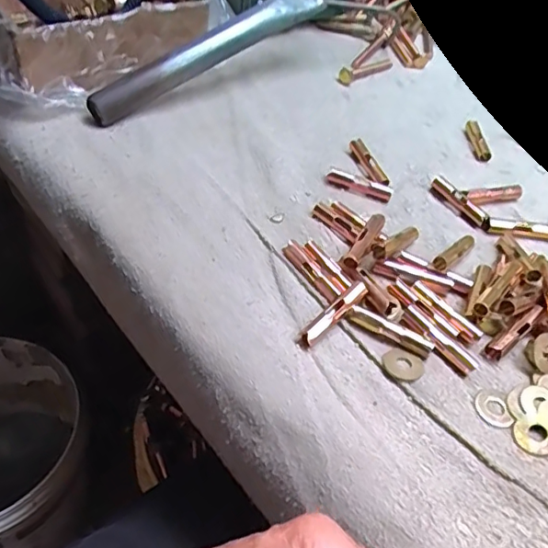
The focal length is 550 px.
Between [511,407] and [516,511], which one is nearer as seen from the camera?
[516,511]

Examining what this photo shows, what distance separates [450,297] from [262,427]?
0.473 ft

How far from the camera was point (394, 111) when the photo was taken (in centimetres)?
48.3

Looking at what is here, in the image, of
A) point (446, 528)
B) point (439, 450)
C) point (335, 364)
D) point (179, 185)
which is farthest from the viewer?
point (179, 185)

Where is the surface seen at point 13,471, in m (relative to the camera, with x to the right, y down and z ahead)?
(-0.362, 0.274, 0.764)

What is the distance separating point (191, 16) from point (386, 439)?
0.38 metres

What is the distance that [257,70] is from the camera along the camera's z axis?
51.6cm

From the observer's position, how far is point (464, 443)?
267 millimetres

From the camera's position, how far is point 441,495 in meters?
0.25

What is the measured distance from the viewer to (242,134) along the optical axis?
425mm

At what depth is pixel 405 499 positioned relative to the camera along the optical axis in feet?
0.81

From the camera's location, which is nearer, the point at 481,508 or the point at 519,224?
the point at 481,508

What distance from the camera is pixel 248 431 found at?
0.915 ft

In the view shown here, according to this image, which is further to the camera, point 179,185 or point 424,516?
point 179,185

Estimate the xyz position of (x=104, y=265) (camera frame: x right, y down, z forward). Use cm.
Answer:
(-10.8, -0.6, 35.0)

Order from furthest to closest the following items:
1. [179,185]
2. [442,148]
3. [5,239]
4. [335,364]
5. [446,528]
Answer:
[5,239]
[442,148]
[179,185]
[335,364]
[446,528]

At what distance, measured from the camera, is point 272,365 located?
28.3 cm

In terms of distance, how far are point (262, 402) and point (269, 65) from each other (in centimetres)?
36.1

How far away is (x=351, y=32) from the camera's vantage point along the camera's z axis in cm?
57.9

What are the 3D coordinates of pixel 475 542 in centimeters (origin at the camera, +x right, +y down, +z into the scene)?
(8.7, 11.5, 23.7)

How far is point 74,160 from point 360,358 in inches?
9.66

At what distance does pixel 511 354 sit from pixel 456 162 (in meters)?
0.18
